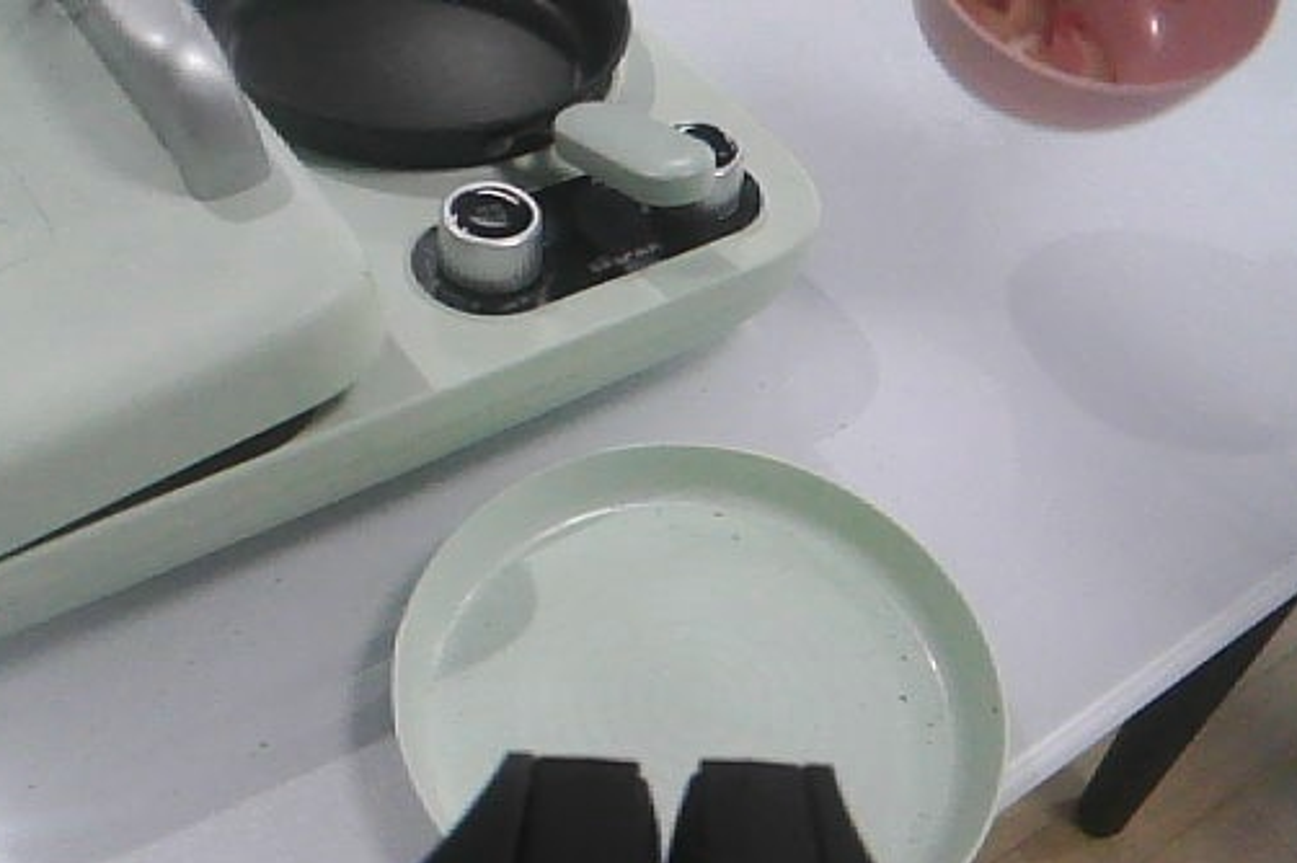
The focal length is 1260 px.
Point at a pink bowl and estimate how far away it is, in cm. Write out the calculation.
Pixel: (1161, 50)
Opposite edges: (944, 64), (1236, 64)
Apparent span = 1236 - 944 = 292 px
Physical span ~ 10.0 cm
Depth = focal length * physical span / apparent span = 1260 * 10.0 / 292 = 43.2 cm
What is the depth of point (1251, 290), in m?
0.565
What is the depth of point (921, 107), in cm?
61.5
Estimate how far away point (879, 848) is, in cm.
37.2
